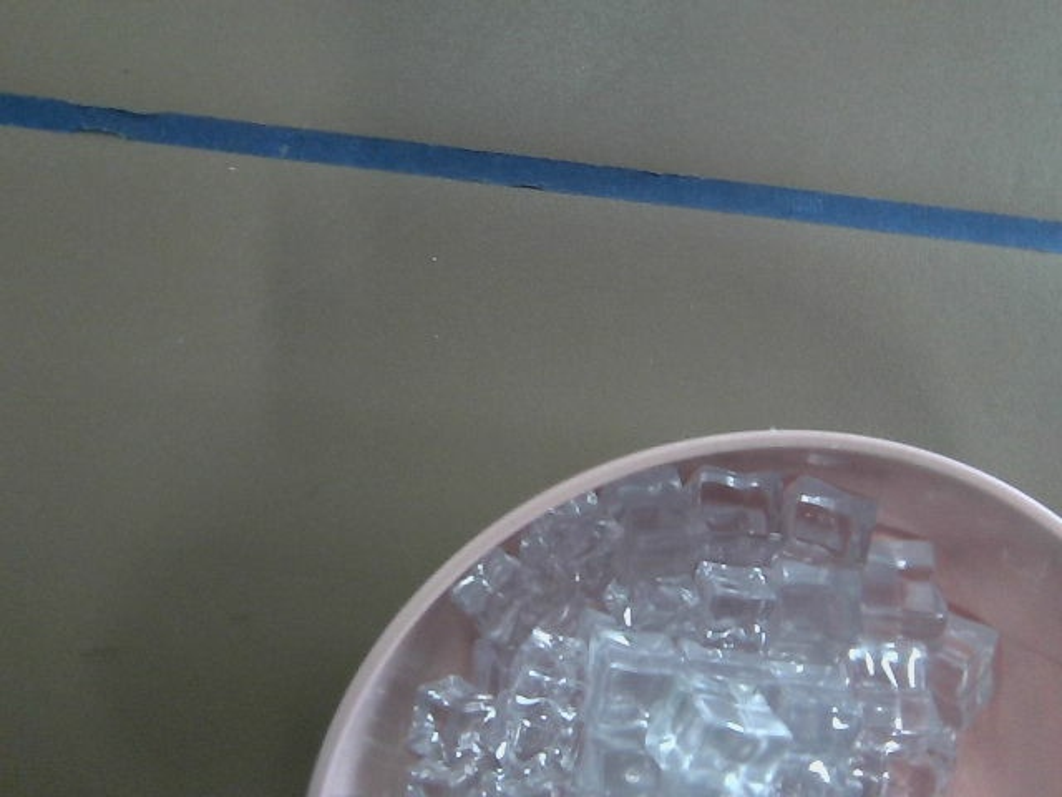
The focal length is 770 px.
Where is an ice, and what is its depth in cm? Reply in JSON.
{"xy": [827, 522], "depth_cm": 21.1}
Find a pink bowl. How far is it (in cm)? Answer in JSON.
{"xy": [998, 540], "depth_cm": 18.2}
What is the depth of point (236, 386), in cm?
25.0
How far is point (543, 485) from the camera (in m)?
0.255
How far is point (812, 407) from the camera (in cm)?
25.7
